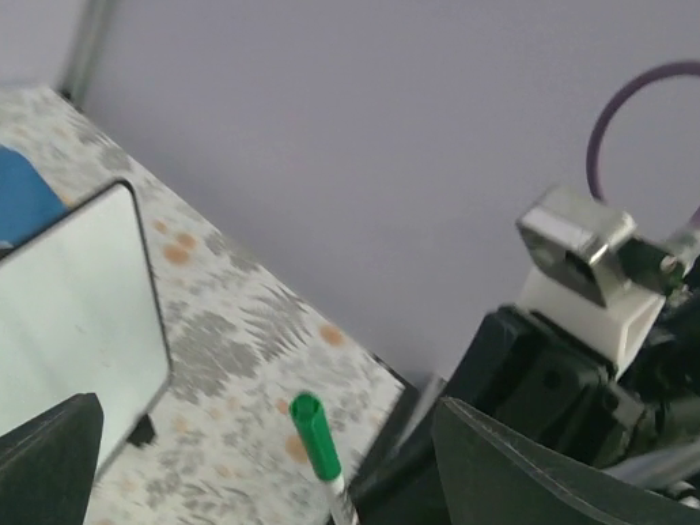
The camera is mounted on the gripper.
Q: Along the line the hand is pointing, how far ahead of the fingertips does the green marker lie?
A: 1.2 inches
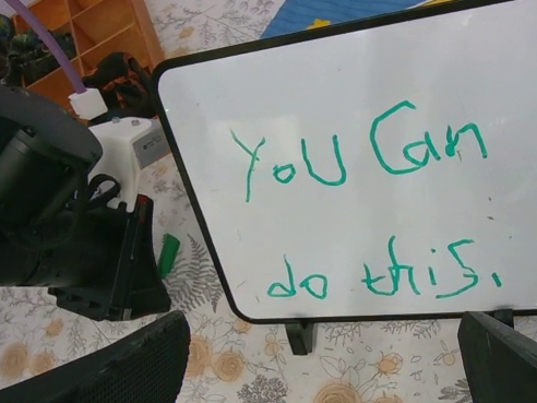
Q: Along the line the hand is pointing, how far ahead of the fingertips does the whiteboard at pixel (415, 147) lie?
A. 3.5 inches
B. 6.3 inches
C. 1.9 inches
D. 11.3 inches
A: B
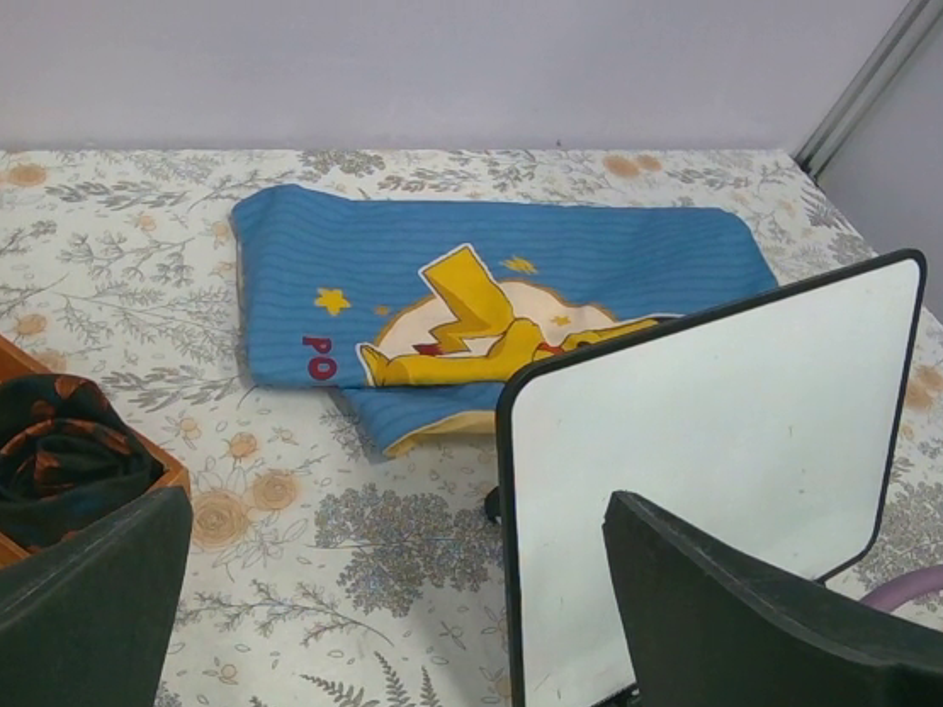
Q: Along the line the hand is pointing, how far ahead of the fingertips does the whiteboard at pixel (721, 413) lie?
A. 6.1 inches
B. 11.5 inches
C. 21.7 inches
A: A
